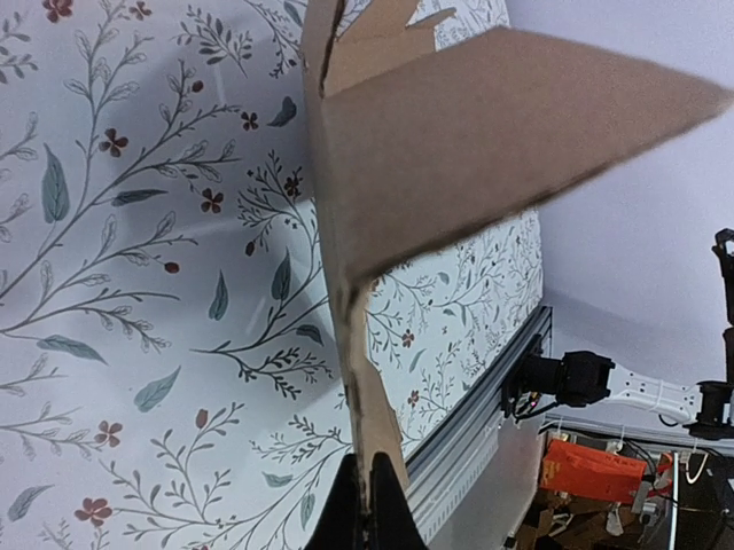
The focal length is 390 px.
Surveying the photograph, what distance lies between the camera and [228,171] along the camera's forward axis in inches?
8.04

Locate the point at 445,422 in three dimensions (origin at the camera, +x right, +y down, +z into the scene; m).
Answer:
(0.093, 0.175, 0.417)

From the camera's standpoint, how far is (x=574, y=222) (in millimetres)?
691

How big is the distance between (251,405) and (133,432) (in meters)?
0.07

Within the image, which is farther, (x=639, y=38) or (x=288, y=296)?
(x=639, y=38)

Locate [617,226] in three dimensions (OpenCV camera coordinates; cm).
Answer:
(48.5, -8.2, 63.7)

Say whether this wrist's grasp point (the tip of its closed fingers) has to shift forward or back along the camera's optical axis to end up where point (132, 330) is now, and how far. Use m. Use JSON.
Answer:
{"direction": "forward", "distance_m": 0.072}

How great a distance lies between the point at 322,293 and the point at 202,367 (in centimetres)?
9.8

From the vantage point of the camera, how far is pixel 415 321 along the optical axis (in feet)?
1.16

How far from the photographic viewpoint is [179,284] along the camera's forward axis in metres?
0.18

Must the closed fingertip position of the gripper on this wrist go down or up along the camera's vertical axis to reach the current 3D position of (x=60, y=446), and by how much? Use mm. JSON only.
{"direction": "down", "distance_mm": 30}

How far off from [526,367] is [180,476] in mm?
564

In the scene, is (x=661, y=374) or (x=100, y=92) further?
(x=661, y=374)

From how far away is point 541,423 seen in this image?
79.8 cm

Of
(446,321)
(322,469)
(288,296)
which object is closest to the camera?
(288,296)

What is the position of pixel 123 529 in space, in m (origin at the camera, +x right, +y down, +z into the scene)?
(-0.129, 0.140, 0.150)

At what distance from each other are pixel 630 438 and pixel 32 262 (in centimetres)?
104.7

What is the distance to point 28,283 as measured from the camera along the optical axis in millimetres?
125

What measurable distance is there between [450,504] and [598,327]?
516 mm

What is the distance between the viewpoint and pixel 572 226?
695 mm

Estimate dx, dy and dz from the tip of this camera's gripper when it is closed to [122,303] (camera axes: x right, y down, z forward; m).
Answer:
(-0.115, -0.037, 0.068)

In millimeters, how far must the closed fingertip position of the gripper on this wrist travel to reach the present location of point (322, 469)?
201

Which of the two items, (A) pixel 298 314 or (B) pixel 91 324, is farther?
(A) pixel 298 314

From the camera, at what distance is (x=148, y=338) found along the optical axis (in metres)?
0.17

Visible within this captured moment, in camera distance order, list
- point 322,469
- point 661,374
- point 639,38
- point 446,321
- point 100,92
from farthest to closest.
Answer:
point 661,374, point 639,38, point 446,321, point 322,469, point 100,92

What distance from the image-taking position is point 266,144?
223mm

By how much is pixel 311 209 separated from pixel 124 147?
12.7cm
